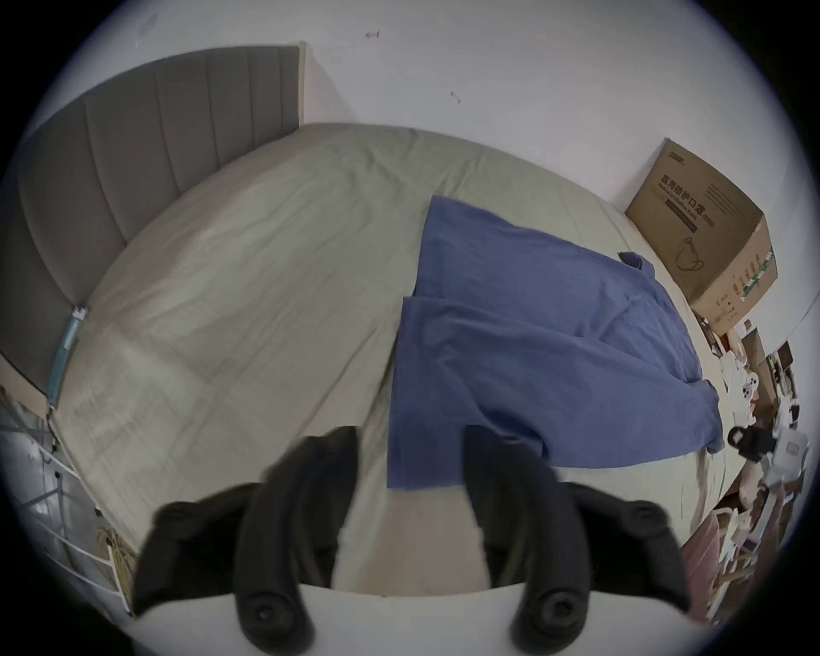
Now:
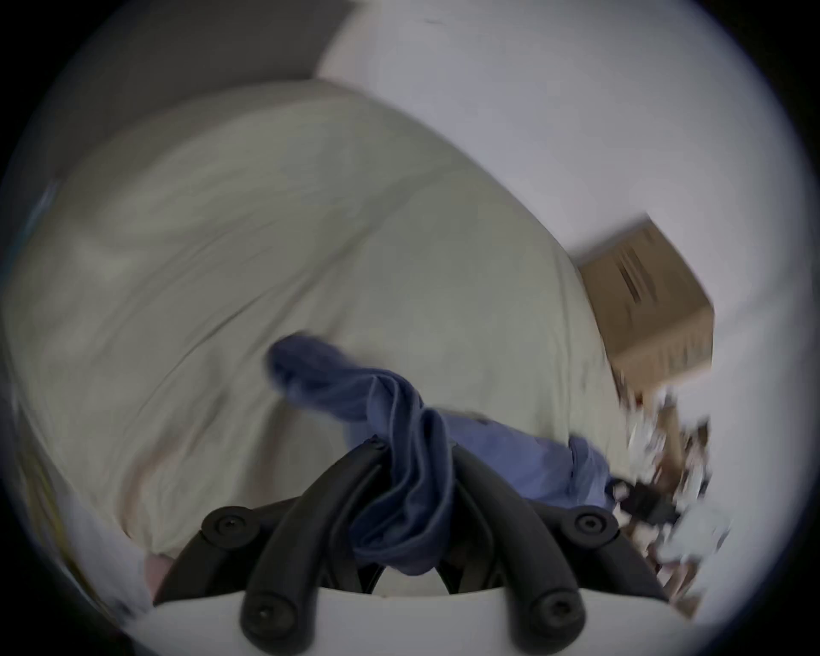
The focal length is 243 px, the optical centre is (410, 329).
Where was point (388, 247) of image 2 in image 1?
[473, 250]
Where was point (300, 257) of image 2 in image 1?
[391, 289]
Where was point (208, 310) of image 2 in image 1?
[308, 381]
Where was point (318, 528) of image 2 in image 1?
on the gripper
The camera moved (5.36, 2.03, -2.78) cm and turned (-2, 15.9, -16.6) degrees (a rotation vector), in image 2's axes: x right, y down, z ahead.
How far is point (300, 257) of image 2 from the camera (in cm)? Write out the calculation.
Match in image 1: (391, 289)
Lens distortion: too large to triangulate
Estimated depth ≈ 23.4 cm
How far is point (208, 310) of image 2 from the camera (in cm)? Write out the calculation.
Match in image 1: (308, 381)
Lens distortion: too large to triangulate
Estimated depth ≈ 16.3 cm
